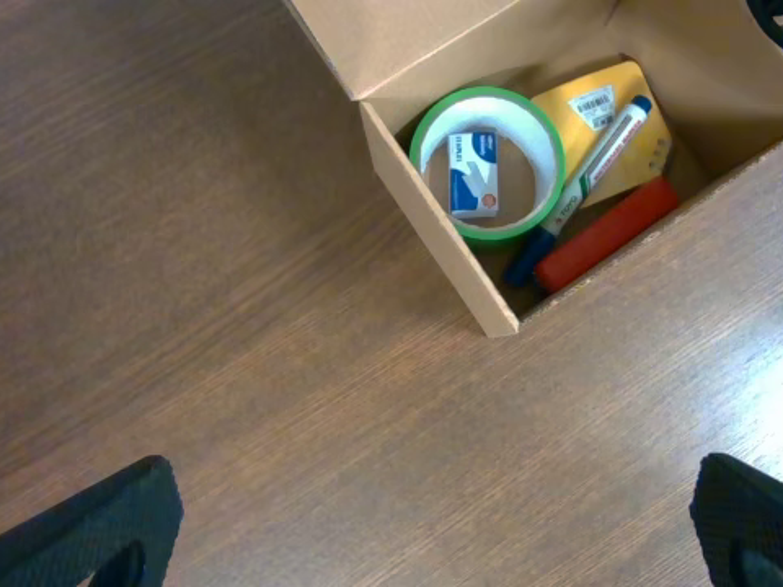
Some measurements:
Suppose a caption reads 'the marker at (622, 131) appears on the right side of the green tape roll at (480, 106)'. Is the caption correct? yes
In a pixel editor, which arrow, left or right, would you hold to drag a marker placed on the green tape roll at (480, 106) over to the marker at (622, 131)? right
